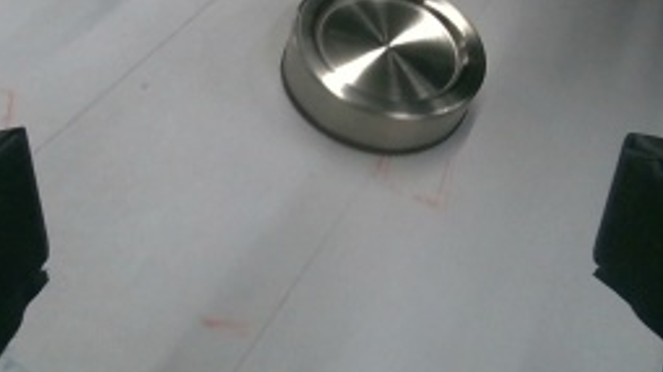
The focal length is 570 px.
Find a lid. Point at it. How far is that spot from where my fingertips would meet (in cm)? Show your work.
Where the fingertips would meet: at (311, 178), depth ≈ 10.8 cm
Lid: at (386, 58), depth ≈ 19.9 cm
Forward = object depth − fingertip depth = 19.9 − 10.8 = 9.1 cm
Right of the fingertips ≈ 3.0 cm
Down from the fingertips ≈ -4.6 cm
Distance = √(forward² + right² + down²) = √(9.1² + 3.0² + (-4.6)²) = 10.6 cm
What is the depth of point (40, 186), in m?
0.174
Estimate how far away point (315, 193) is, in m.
0.187
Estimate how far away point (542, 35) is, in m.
0.246
